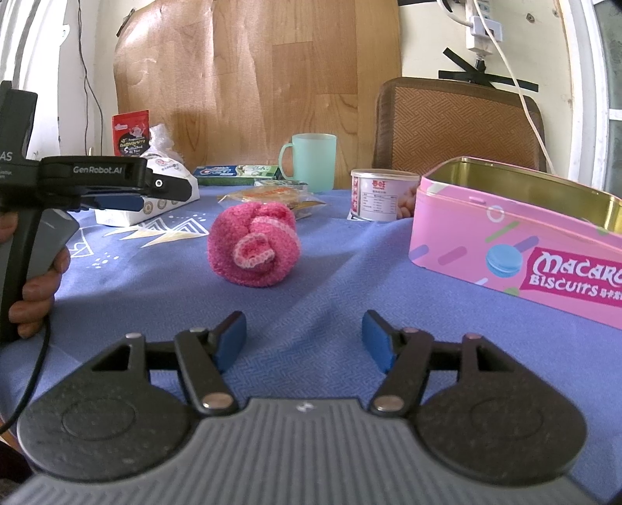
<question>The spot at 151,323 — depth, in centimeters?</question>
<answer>15.8 cm</answer>
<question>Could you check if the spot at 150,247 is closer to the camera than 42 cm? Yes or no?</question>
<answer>yes</answer>
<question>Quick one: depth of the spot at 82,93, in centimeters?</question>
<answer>60.9 cm</answer>
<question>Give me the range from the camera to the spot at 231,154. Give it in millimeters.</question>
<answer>631 mm</answer>
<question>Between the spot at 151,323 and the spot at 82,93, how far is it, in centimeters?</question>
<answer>91.2 cm</answer>
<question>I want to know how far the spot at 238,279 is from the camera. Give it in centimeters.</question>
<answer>19.8 cm</answer>
